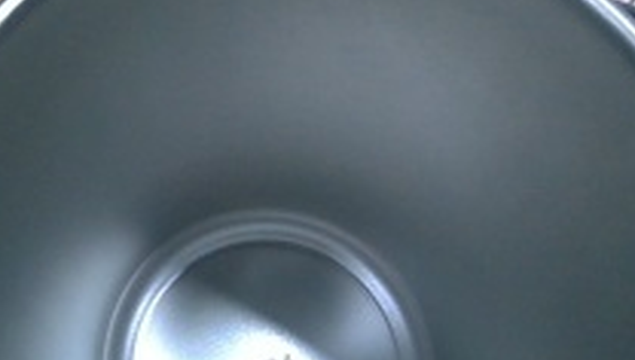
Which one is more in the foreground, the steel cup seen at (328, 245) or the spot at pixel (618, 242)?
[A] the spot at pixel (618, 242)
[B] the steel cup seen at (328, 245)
A
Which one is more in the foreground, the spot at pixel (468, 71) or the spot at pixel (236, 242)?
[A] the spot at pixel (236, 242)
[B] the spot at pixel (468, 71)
B
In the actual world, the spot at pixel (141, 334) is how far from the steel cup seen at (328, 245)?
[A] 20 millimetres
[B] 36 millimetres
B
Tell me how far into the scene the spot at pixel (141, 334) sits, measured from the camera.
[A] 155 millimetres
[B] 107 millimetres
B
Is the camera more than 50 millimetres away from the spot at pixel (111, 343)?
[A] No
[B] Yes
B
